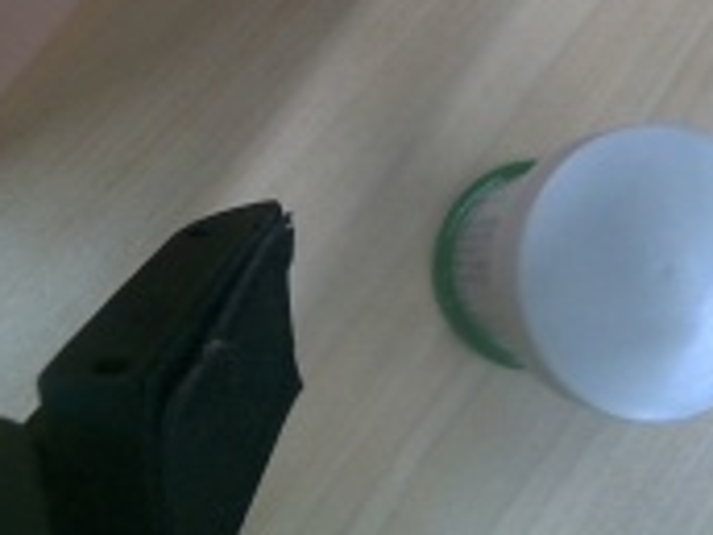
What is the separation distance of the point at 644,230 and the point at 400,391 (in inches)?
2.55

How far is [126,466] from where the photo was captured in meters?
0.071

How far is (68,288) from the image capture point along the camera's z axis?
0.159 meters

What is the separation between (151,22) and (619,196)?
0.089 meters

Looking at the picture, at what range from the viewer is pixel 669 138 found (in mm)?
117

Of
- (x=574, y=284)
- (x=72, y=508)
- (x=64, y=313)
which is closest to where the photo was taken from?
(x=72, y=508)

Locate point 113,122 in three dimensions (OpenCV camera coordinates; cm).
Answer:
(-4.0, -2.5, 16.0)

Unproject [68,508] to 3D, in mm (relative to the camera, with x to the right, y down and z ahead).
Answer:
(-21, 18, 73)

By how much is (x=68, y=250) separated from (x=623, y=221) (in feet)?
0.305

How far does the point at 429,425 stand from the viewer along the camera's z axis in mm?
168

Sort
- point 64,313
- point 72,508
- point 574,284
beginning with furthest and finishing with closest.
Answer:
point 64,313, point 574,284, point 72,508

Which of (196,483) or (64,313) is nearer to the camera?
(196,483)

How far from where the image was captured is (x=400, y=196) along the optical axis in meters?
0.167

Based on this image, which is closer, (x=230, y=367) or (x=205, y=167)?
(x=230, y=367)

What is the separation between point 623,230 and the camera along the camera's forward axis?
0.382 ft

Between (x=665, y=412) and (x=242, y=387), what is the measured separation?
59 mm

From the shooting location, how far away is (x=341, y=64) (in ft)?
0.541

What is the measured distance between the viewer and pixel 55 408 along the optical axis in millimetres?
71

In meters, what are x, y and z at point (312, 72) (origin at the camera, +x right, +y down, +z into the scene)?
(-0.007, -0.035, 0.164)

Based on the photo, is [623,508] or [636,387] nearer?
[636,387]

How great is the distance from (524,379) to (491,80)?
0.057 m

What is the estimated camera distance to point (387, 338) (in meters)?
0.167

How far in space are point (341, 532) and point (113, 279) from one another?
0.195 feet
